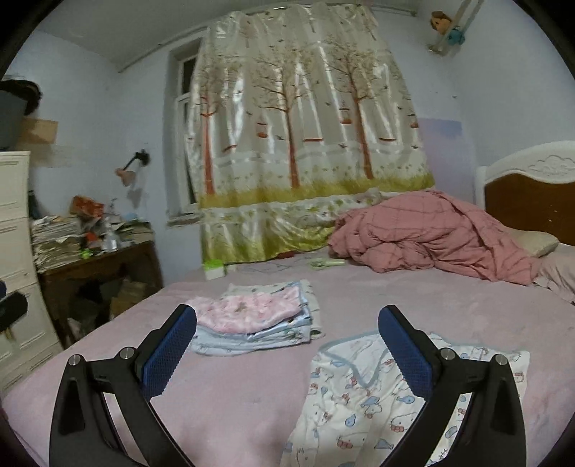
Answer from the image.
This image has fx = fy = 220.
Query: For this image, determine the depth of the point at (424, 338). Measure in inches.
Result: 2.8 in
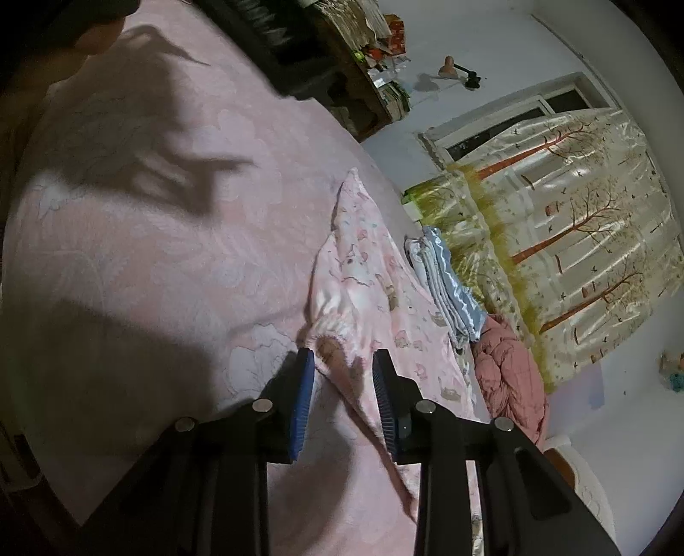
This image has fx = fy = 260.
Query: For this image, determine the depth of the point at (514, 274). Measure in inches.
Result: 47.0 in
